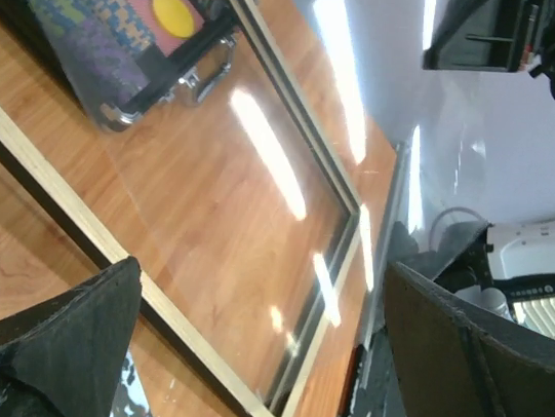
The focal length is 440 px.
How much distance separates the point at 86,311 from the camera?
101 mm

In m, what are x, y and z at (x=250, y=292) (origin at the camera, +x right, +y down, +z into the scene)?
(-0.028, 0.086, 0.455)

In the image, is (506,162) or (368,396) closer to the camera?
(368,396)

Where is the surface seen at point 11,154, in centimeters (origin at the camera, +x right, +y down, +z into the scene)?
(-16.1, -3.3, 26.2)

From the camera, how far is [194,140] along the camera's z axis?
0.457 meters

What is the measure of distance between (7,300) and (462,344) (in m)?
0.293

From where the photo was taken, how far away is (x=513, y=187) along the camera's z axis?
34.17 inches

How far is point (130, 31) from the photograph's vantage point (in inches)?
14.86

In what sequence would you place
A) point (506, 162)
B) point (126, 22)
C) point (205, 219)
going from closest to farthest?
1. point (126, 22)
2. point (205, 219)
3. point (506, 162)

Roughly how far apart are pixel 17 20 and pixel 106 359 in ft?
1.033

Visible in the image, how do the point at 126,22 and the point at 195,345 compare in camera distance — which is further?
the point at 126,22

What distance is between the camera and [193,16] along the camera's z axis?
1.467 ft

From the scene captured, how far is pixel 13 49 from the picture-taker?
0.337 meters

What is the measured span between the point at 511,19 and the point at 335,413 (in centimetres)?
42.3

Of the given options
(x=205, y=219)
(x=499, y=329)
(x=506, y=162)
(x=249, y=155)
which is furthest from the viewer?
(x=506, y=162)

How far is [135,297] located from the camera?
5.68 inches

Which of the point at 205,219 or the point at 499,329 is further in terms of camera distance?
the point at 205,219

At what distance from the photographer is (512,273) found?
584mm

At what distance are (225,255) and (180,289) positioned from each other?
6.8 centimetres

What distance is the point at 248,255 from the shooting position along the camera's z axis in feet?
1.539

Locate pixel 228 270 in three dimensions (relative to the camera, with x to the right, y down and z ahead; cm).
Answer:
(-5.0, 6.2, 44.0)

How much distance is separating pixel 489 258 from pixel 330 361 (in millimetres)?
251

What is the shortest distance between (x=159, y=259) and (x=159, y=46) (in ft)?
0.626
